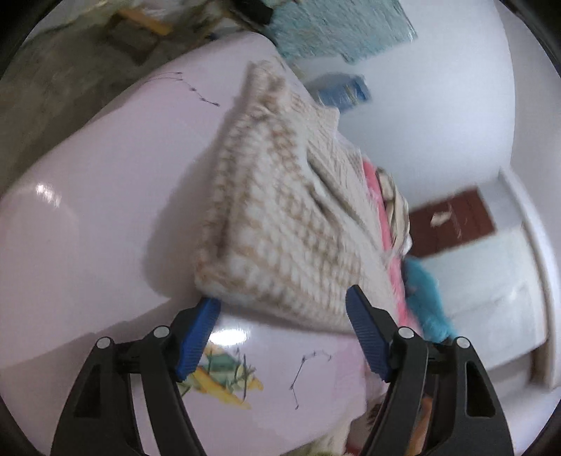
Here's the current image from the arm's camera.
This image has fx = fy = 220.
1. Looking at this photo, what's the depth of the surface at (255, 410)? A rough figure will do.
11 centimeters
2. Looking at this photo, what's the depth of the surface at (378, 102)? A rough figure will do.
151 centimeters
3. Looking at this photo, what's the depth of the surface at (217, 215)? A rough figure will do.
13 centimeters
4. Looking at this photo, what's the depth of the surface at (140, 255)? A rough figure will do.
9 centimeters
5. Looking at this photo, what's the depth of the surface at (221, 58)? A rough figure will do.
22 centimeters
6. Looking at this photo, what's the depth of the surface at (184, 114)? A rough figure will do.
14 centimeters
